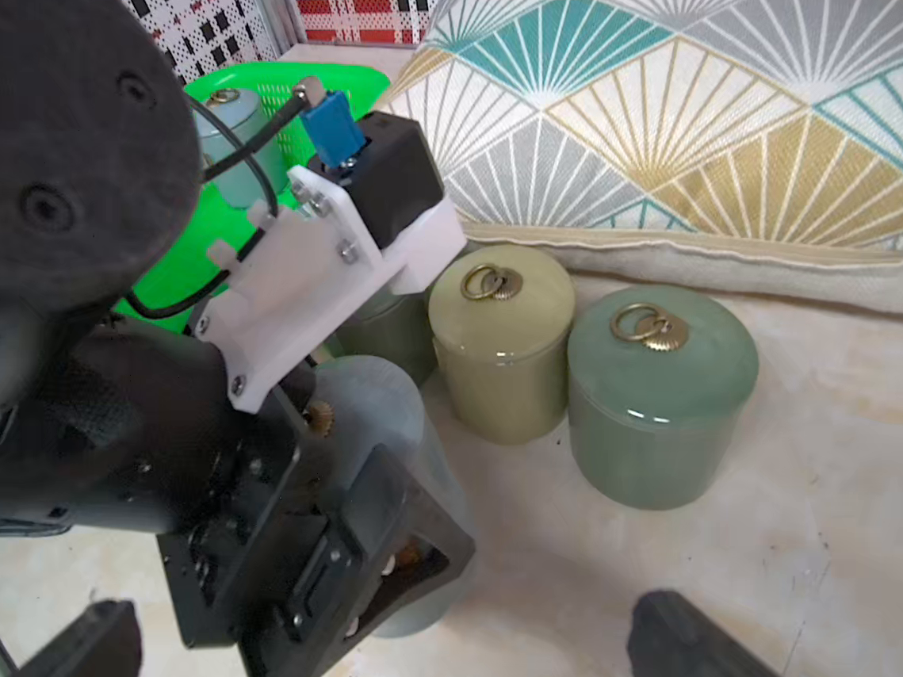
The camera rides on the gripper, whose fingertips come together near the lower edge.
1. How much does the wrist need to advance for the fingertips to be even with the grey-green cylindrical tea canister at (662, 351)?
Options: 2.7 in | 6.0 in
6.0 in
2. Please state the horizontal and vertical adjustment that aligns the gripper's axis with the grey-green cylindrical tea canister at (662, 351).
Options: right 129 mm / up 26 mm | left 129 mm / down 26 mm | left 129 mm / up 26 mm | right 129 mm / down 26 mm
right 129 mm / down 26 mm
